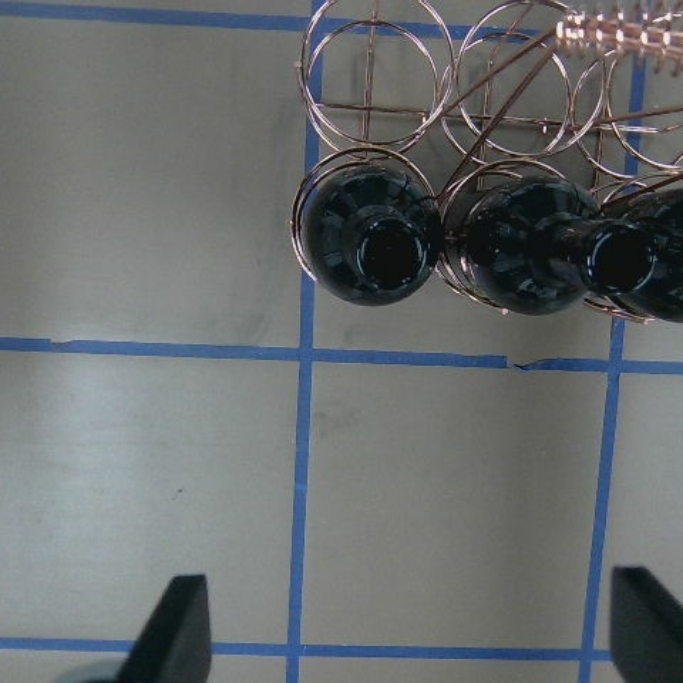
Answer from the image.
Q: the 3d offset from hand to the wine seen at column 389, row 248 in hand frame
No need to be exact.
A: left 0.00m, up 0.08m, forward 0.09m
